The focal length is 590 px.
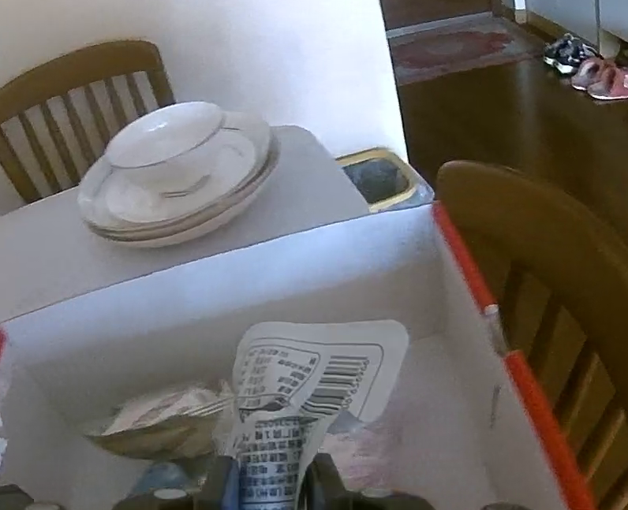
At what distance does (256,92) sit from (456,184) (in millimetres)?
867

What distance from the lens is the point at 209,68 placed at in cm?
121.4

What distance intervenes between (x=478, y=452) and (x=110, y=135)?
3.647 feet

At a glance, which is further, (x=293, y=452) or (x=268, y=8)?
(x=268, y=8)

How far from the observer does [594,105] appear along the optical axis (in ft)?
6.616

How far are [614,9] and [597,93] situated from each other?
38.2 cm

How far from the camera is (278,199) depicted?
0.541m

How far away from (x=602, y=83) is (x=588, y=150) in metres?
0.460

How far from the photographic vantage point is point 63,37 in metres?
1.087

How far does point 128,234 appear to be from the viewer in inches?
18.81

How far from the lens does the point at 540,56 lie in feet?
7.793

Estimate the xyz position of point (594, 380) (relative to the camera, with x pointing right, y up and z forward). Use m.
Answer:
(0.208, -0.086, 0.391)

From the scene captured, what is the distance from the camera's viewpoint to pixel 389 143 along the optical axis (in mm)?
1431

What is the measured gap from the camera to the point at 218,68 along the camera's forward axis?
48.10 inches

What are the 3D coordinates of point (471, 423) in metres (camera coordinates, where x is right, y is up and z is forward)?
(0.091, -0.094, 0.317)

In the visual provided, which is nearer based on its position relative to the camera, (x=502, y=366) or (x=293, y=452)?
(x=293, y=452)

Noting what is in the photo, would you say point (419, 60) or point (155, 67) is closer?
point (155, 67)

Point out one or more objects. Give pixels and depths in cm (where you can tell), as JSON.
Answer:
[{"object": "bin", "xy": [378, 180], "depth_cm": 133.7}, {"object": "flat printed silver pouch", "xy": [287, 416], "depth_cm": 12.6}, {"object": "box", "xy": [457, 371]}]
